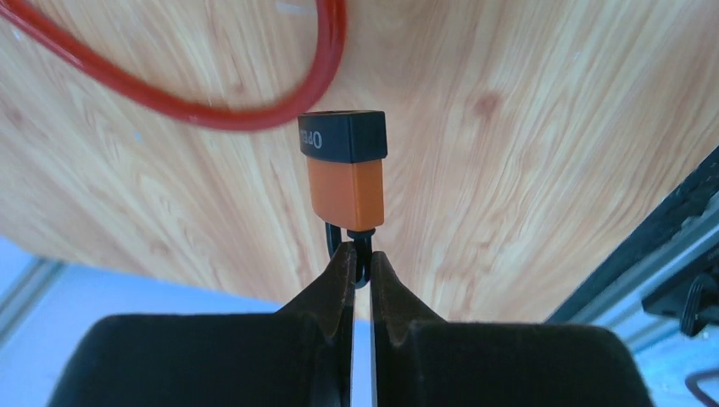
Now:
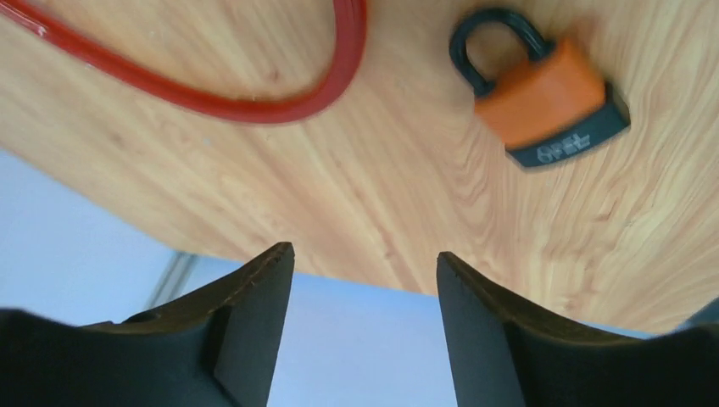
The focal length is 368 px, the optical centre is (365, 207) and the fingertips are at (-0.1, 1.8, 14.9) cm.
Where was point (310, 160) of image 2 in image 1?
[248, 170]
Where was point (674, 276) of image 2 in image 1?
[526, 297]
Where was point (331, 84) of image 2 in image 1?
[292, 106]
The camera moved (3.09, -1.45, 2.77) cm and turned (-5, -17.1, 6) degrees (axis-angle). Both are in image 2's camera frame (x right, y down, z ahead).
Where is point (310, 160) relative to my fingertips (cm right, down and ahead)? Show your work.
Match in image 1: (248, 170)
Lens distortion: small
Without the rotation = (248, 170) rotated by (5, 17.1, -6) degrees = (356, 146)
Shift in x = 356 − 310 = 46 px
Pixels from centre = 356 − 365 = -9 px
Depth = (focal length × move right − pixels from centre × move ahead) / shift = (368 × 3.09 − (-9) × 2.77) / 46 = (1137.12 − (-24.93)) / 46 = 1162.05 / 46 = 25.3 cm
Right of the camera = (x − centre x) × depth / focal length = (310 − 365) × 25.3 / 368 = -3.8 cm
Down from the camera = (y − centre y) × depth / focal length = (160 − 207) × 25.3 / 368 = -3.2 cm
Offset = (right, down, depth) − fingertips = (-3.8, -3.2, 25.3) − (-0.1, 1.8, 14.9) = (-3.7, -5.0, 10.4) cm
Between the fingers? no
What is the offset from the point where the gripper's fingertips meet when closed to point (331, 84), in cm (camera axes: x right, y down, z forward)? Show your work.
Match in image 1: (292, 106)
Lens distortion: small
Without the rotation = (292, 106) rotated by (5, 17.1, -6) degrees = (390, 75)
Shift in x = 390 − 331 = 59 px
Pixels from centre = 390 − 365 = 25 px
Depth = (focal length × move right − pixels from centre × move ahead) / shift = (368 × 3.09 − 25 × 2.77) / 59 = (1137.12 − 69.25) / 59 = 1067.87 / 59 = 18.1 cm
Right of the camera = (x − centre x) × depth / focal length = (331 − 365) × 18.1 / 368 = -1.7 cm
Down from the camera = (y − centre y) × depth / focal length = (84 − 207) × 18.1 / 368 = -6.0 cm
Offset = (right, down, depth) − fingertips = (-1.7, -6.0, 18.1) − (-0.1, 1.8, 14.9) = (-1.6, -7.8, 3.2) cm
Between the fingers? no
